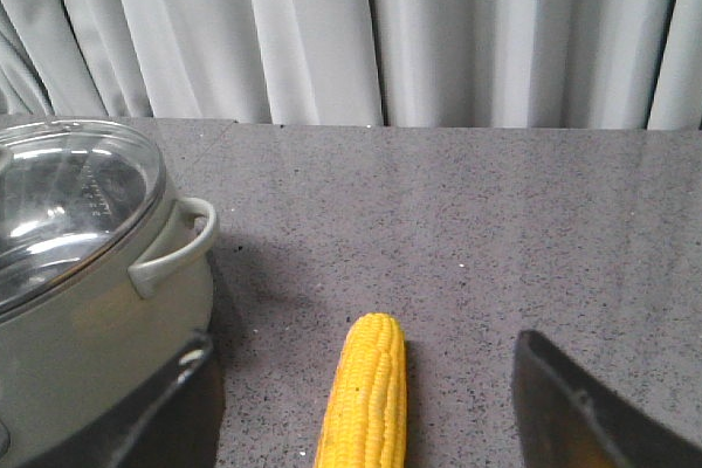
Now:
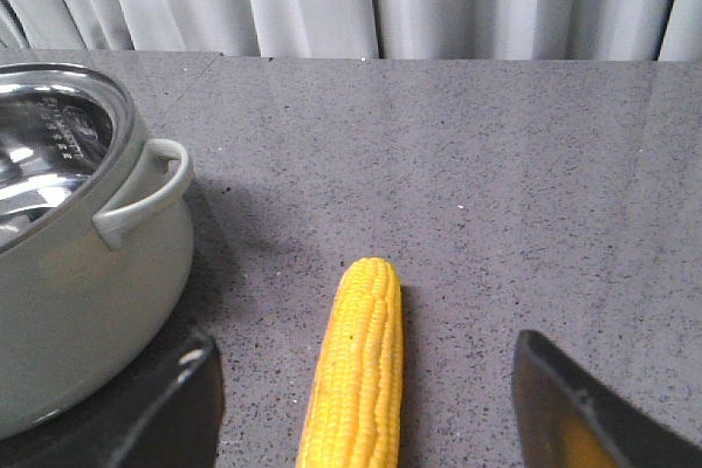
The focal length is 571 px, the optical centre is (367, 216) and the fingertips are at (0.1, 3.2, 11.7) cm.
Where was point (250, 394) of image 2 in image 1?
[259, 447]
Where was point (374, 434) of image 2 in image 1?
out of view
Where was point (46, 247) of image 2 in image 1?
[84, 294]
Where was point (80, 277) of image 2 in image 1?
[112, 324]
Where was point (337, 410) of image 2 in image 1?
[344, 459]
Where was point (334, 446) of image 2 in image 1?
out of view
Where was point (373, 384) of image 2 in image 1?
[378, 435]
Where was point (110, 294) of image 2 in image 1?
[138, 342]
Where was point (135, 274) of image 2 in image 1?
[160, 324]
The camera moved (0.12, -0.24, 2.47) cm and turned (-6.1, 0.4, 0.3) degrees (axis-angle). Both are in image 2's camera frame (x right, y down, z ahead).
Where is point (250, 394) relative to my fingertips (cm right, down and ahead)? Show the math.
Match in image 1: (259, 447)
Lens distortion: small, but the point shifts too little to triangulate reliably
Depth by eye ~ 35.1 cm
Right of the camera = (x - centre x) * depth / focal length = (250 - 367) * 35.1 / 571 = -7.2 cm
Down from the camera = (y - centre y) * depth / focal length = (394 - 216) * 35.1 / 571 = 10.9 cm
From the fingertips = (right, down, depth) - fingertips = (-7.2, 10.9, 35.1) - (0.1, 3.2, 11.7) = (-7.3, 7.7, 23.4) cm
Between the fingers? no
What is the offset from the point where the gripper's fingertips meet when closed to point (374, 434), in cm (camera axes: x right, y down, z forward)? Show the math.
Match in image 1: out of view, so can't triangulate
Depth by eye ~ 27.6 cm
Right of the camera = (x - centre x) * depth / focal length = (374 - 367) * 27.6 / 571 = 0.3 cm
Down from the camera = (y - centre y) * depth / focal length = (434 - 216) * 27.6 / 571 = 10.5 cm
From the fingertips = (right, down, depth) - fingertips = (0.3, 10.5, 27.6) - (0.1, 3.2, 11.7) = (0.2, 7.3, 15.9) cm
Between the fingers? no
